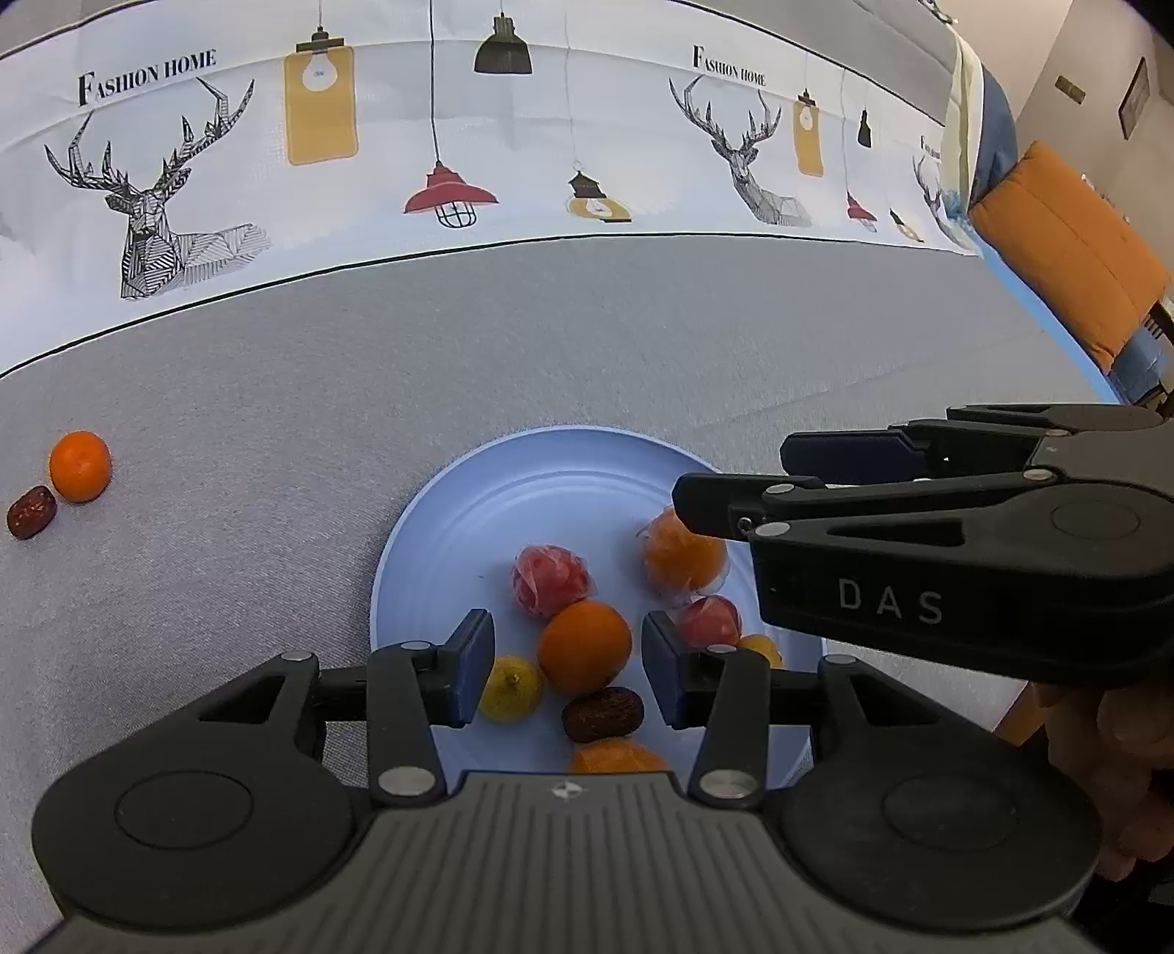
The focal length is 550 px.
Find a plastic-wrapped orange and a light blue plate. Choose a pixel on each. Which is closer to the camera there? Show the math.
Plastic-wrapped orange: at (682, 561), depth ≈ 23.6 cm
Light blue plate: at (577, 488), depth ≈ 27.1 cm
Compare the depths: 23.6 < 27.1
Closer to the camera: plastic-wrapped orange
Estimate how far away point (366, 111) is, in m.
0.356
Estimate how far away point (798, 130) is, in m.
0.580
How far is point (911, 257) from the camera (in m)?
0.656
